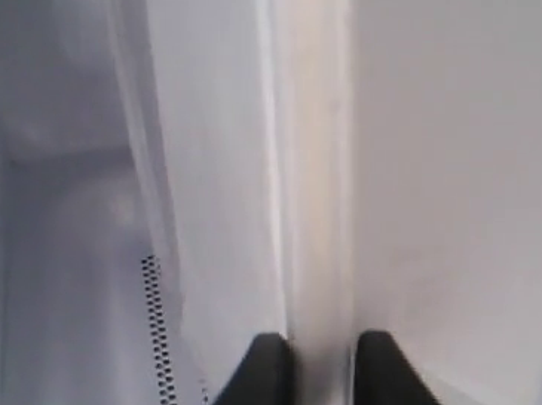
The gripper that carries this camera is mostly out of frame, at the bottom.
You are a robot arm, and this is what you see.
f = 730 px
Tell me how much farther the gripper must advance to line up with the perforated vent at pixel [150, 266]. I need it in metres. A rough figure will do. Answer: 0.22 metres.
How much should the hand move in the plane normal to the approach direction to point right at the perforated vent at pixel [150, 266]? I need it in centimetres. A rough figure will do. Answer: 8 centimetres to the left, 9 centimetres down.
